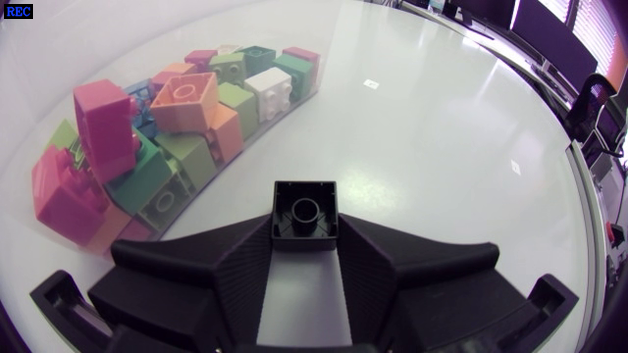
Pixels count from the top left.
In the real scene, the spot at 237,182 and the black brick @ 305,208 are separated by 2.1 in, point to point.
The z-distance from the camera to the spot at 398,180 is 5.7 in.
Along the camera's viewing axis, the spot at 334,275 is 4.1 in out.
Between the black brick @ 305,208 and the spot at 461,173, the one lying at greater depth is the spot at 461,173.
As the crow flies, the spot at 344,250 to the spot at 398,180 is 3.2 in.
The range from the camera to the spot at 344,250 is 3.4 in.
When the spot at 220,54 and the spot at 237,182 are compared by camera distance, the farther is the spot at 237,182.
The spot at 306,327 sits 3.4 in from the camera.
